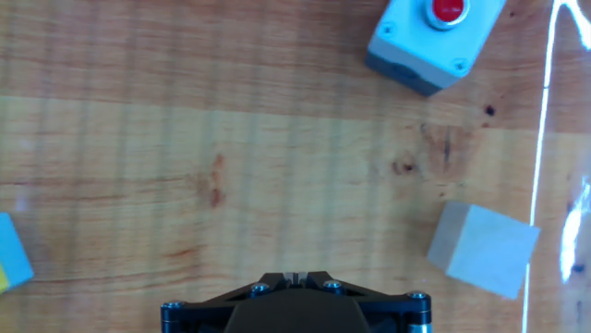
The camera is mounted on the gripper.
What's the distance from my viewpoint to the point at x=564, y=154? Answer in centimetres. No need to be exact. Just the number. 39
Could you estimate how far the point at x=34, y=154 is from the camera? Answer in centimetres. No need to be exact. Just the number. 40
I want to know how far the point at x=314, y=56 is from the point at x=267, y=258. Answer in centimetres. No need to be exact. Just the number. 20
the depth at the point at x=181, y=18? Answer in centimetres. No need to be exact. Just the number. 40
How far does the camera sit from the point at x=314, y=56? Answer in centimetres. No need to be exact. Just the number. 40
